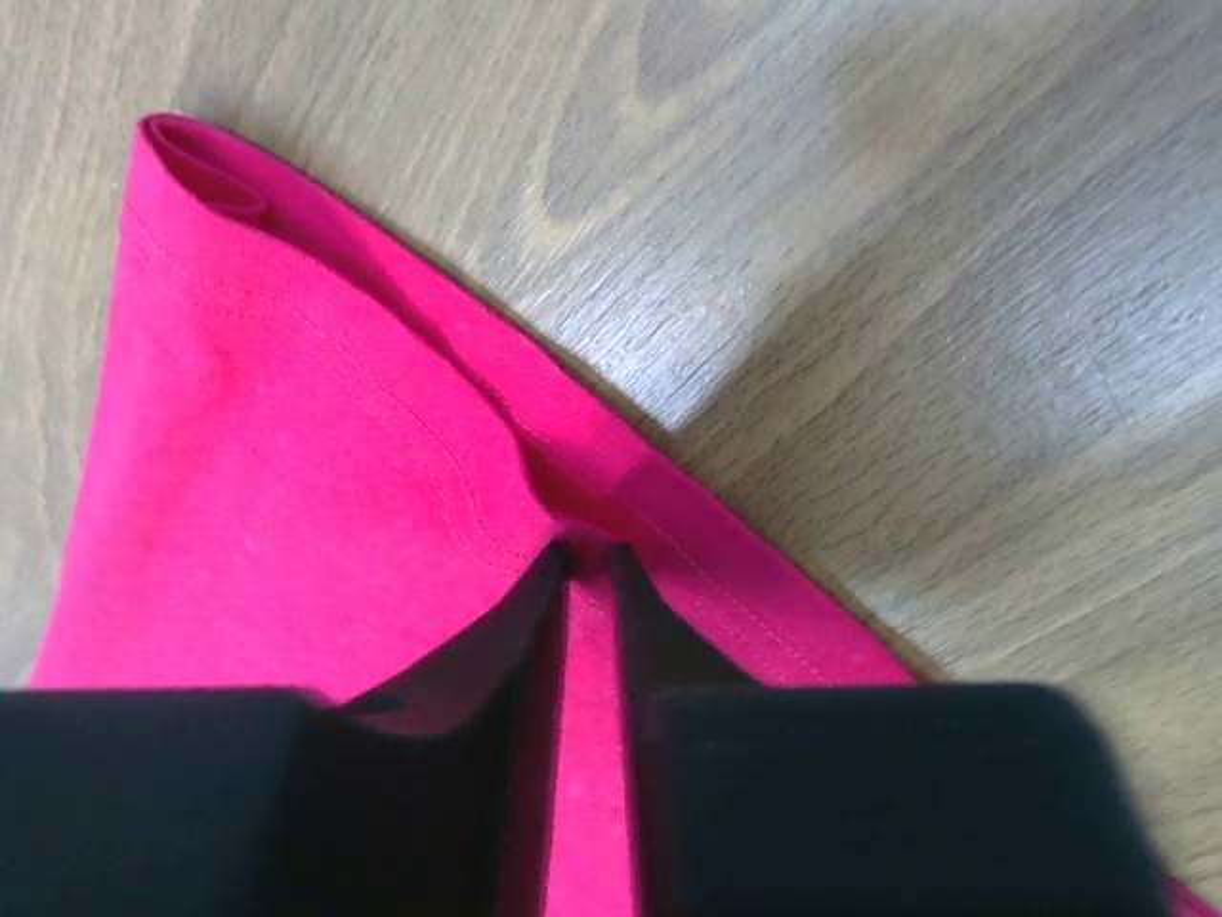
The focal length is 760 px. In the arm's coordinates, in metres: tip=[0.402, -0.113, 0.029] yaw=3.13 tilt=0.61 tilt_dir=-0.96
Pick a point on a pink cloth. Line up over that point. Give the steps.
Pink cloth: at (337, 453)
Spot straight below the gripper: (599, 549)
Offset right in the image ≈ -0.065 m
Offset up in the image ≈ 0.012 m
Image right, in the arm's axes = (cos(yaw), sin(yaw)) = (cos(3.13), sin(3.13)) = (-1.000, 0.012)
Image up, in the arm's axes = (-sin(yaw), cos(yaw)) = (-0.012, -1.000)
Move = offset right × image right + offset up × image up = -0.065 × (-1.000, 0.012) + 0.012 × (-0.012, -1.000) = (0.065, -0.013) m
Target = tip + move = (0.402, -0.113) + (0.065, -0.013) = (0.467, -0.126) m
Distance to move = √(0.065² + (-0.013)²) = 0.066 m
Lined up before moving (within 0.02 m)? 0.066 ≥ 0.02, so no
